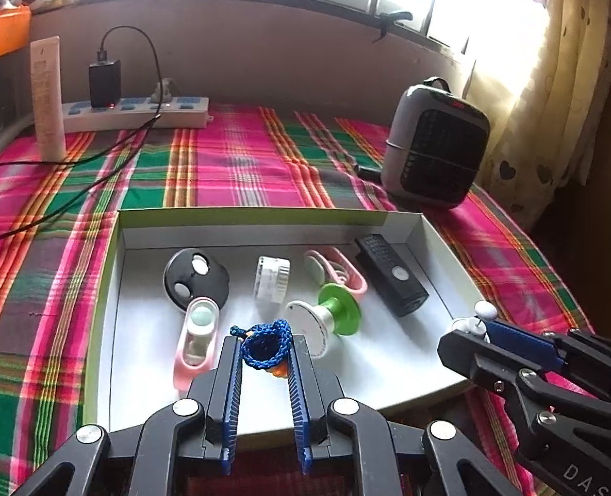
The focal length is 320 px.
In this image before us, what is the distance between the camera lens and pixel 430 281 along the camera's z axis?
0.25m

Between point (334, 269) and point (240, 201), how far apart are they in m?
0.11

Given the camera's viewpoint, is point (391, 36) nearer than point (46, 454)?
No

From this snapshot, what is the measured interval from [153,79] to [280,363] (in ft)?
1.80

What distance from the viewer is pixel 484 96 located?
0.61m

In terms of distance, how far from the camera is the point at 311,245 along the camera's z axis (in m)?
0.25

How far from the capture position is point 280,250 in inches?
9.29

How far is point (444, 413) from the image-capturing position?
16.6 centimetres

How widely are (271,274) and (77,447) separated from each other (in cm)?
14.1

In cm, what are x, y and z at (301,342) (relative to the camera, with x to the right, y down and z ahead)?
(-0.1, 3.5, 11.4)

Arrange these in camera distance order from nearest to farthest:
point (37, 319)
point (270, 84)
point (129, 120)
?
1. point (37, 319)
2. point (129, 120)
3. point (270, 84)

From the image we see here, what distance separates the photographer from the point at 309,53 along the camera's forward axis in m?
0.52

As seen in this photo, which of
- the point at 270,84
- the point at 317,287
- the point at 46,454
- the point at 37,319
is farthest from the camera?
the point at 270,84

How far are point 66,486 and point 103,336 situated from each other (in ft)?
0.34

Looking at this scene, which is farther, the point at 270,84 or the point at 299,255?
the point at 270,84

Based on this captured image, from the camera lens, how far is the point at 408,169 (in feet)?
1.06

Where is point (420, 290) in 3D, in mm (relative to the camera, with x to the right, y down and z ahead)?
(80, 28, 209)

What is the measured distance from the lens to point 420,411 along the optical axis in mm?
162

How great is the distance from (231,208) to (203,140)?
19.9 centimetres

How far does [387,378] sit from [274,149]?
301 mm

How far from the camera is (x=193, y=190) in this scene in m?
0.27

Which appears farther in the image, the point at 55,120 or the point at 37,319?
the point at 55,120

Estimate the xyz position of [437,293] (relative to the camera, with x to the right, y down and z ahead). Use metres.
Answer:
(0.110, 0.036, 0.245)
